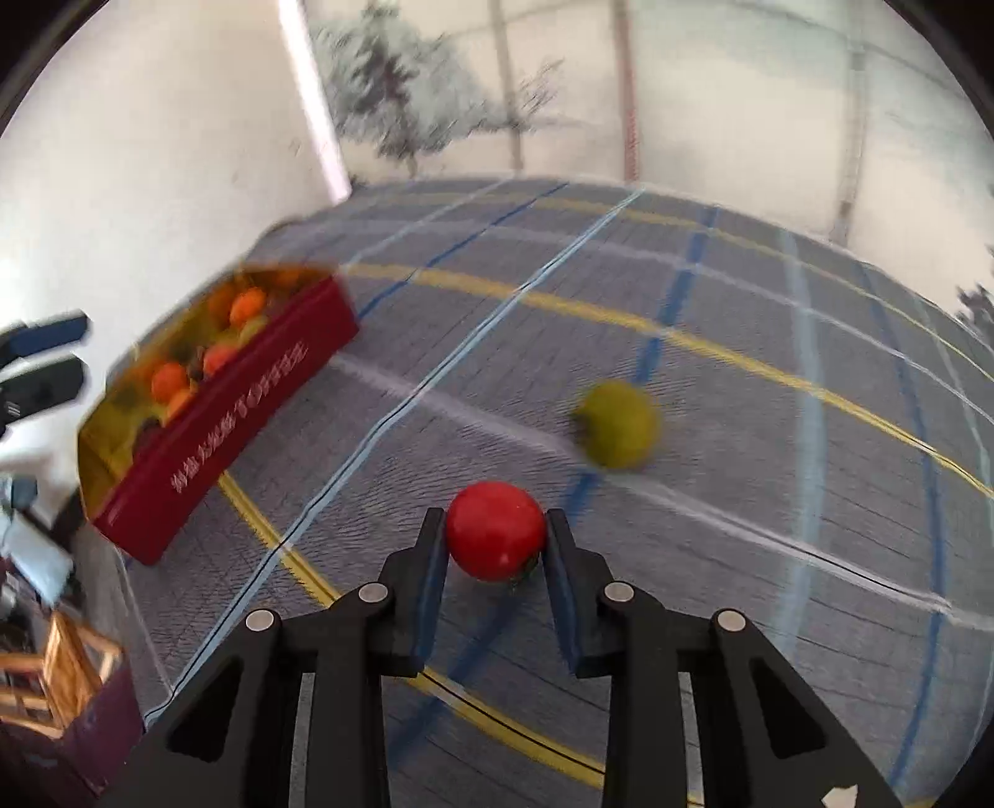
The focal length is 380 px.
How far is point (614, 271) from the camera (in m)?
0.271
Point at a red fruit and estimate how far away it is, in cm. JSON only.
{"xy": [496, 530], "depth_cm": 10.4}
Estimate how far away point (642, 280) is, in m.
0.260
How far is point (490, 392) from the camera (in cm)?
20.0
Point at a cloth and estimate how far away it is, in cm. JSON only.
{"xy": [715, 498], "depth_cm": 14.1}
